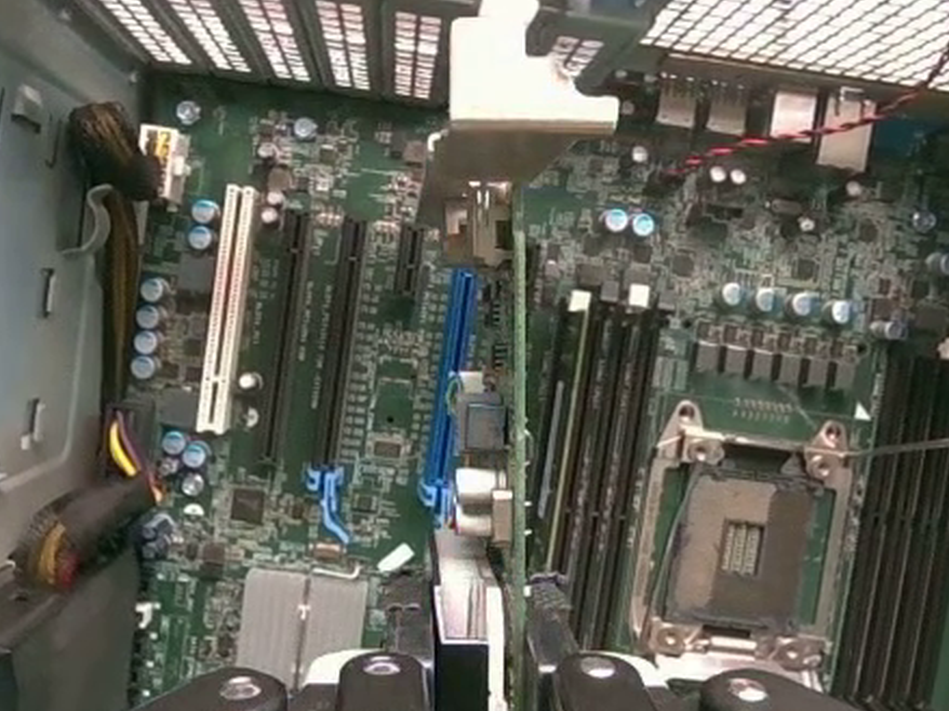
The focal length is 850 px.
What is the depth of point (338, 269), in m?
0.301
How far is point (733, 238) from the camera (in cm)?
31.0
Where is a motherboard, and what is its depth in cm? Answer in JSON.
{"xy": [716, 312], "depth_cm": 31.1}
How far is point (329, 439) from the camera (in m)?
0.299
